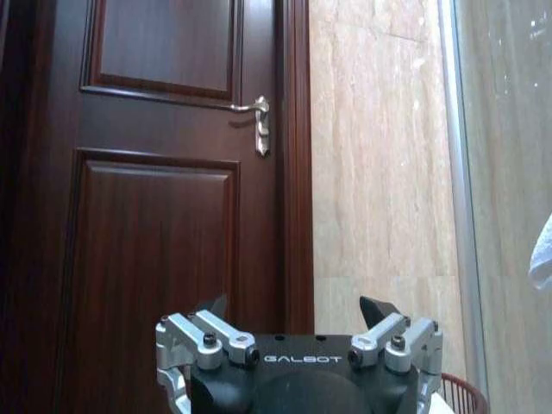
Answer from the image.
How far back from the lens is the surface at (x=277, y=32)? Report lengths in centimetres. Leave out the unit.
Answer:
97.1
Answer this for the image: the surface at (x=469, y=132) closer to the camera than the surface at (x=124, y=363)? Write 1 for yes and 0 for no.
Answer:
0
Roughly how far is the surface at (x=277, y=32) from the surface at (x=435, y=19) in the actual scene? Report lengths in centimetres. Leave out the unit.
Answer:
59.3
Let me know the depth of the surface at (x=435, y=19). Report lengths in centimetres. Leave out the unit.
Answer:
103.1
How far does the surface at (x=235, y=203) lie from the point of view of this shot? Report lengths in centimetres. Leave out the unit.
Answer:
88.0
distance from the surface at (x=448, y=201) to the surface at (x=235, y=203)? Report lengths in centimetres. Leave out the unit.
Answer:
70.3
